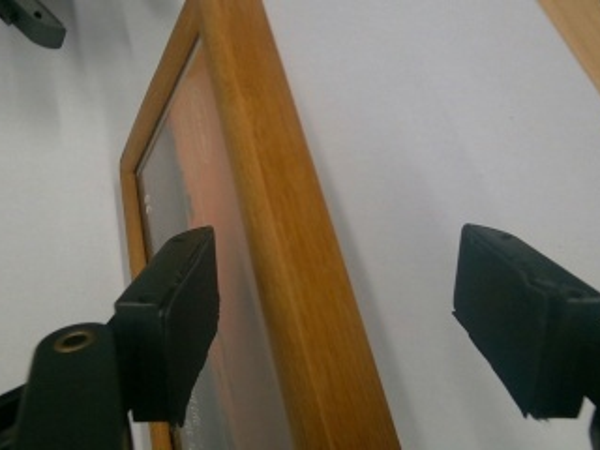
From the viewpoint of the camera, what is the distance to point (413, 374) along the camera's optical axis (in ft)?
0.67

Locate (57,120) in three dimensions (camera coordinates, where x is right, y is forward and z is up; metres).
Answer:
(-0.136, 0.227, 0.058)

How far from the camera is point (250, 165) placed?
0.10 metres

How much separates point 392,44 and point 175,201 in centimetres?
20.8

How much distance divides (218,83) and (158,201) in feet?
0.26

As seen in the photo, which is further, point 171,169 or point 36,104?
point 36,104

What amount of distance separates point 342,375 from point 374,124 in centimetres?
19.8

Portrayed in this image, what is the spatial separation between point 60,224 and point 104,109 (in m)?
0.07

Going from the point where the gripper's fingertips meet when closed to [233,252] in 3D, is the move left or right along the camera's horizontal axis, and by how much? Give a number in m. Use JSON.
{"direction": "left", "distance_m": 0.025}

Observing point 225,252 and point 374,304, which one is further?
point 374,304

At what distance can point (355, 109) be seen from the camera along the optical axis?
0.851 ft

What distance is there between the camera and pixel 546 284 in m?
0.07

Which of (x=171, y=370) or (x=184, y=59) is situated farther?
(x=184, y=59)

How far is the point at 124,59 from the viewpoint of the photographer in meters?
0.25

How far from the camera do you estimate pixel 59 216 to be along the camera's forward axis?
207 mm

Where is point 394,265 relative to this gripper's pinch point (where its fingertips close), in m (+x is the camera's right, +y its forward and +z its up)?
(0.043, 0.111, -0.016)

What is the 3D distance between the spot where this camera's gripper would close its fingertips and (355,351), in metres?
0.03

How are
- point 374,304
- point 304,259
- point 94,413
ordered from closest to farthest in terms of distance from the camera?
point 94,413 → point 304,259 → point 374,304

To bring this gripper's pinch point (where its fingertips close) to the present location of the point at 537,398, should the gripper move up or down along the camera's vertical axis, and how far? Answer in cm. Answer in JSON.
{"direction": "down", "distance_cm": 2.4}

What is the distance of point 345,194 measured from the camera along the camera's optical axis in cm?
23.6

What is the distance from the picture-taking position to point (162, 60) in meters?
0.16

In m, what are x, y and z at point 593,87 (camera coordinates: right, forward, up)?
(0.219, 0.300, 0.103)

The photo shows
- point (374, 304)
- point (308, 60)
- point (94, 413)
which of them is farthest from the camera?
point (308, 60)

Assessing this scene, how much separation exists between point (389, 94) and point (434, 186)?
7.0 centimetres

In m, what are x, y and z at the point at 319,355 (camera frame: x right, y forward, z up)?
(0.004, 0.089, -0.029)

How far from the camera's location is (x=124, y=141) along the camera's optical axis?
0.23 meters

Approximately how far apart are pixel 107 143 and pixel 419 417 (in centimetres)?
21.7
